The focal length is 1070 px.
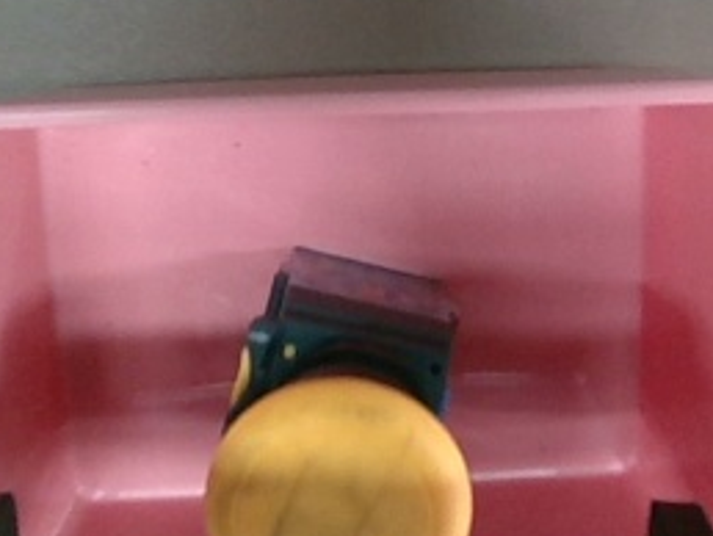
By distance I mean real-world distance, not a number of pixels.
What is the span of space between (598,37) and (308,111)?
0.276ft

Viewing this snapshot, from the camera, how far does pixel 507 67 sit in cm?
22.1

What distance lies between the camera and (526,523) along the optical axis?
23.8cm

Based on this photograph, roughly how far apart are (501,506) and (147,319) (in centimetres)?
8.8

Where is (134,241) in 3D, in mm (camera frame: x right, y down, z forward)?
(-47, -6, 230)

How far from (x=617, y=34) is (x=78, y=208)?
0.119 meters

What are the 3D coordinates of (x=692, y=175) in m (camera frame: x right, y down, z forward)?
(0.065, -0.018, 0.203)

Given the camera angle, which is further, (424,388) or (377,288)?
(377,288)

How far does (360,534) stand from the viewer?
0.520 ft

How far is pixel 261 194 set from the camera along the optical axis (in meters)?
0.228

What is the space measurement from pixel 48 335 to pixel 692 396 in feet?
0.439

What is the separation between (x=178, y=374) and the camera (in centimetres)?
24.0

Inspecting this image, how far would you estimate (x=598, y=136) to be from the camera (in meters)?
0.225

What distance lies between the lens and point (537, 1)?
21.7 cm

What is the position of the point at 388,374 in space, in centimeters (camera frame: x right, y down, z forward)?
(0.5, 1.7, 17.7)

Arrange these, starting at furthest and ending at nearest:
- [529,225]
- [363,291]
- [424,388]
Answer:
[529,225] > [363,291] > [424,388]

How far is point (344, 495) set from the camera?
6.19 inches

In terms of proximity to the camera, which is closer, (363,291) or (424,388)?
(424,388)

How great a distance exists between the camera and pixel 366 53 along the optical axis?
0.220 meters

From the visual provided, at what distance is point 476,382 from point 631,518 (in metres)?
0.044

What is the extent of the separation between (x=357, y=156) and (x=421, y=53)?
25 millimetres

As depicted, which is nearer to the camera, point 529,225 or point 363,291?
point 363,291

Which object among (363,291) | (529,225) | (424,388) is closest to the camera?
(424,388)
